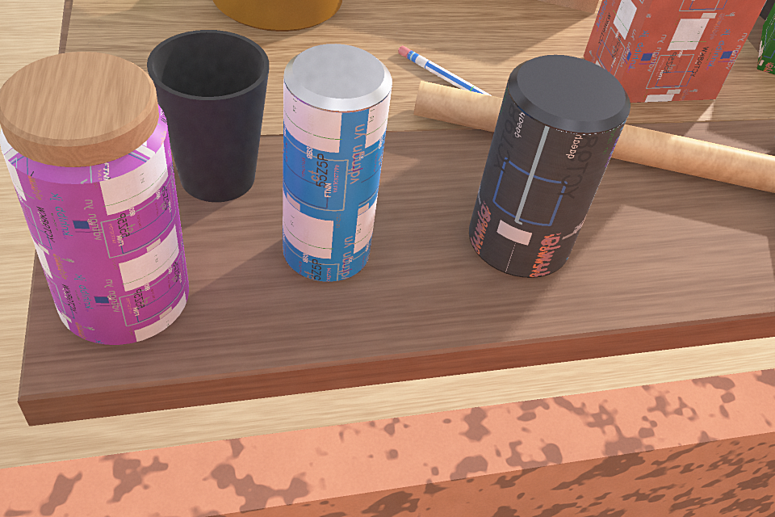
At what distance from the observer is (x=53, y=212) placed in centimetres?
33.8

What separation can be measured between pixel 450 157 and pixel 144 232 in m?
0.252

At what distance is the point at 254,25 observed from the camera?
0.621 metres

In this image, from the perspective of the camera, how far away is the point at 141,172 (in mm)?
339

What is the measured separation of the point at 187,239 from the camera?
1.552ft

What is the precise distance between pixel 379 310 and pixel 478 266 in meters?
0.074

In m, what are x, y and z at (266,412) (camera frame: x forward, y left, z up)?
(1.396, 0.218, -0.277)

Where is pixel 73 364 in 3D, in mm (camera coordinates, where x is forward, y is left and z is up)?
(407, 165, -56)

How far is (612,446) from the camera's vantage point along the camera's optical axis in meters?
0.213

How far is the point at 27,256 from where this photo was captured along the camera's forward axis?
157.3cm

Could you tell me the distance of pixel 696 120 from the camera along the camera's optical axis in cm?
60.8

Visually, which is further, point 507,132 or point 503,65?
point 503,65

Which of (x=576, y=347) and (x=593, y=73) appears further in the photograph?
(x=576, y=347)

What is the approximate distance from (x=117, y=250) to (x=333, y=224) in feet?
0.374

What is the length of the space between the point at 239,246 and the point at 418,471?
0.295 metres

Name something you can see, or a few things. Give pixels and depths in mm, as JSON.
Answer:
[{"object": "can", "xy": [332, 158], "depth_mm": 385}, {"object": "pen", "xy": [438, 70], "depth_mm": 605}]

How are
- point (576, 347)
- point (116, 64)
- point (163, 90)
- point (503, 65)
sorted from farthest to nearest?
point (503, 65)
point (576, 347)
point (163, 90)
point (116, 64)

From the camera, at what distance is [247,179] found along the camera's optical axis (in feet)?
1.625
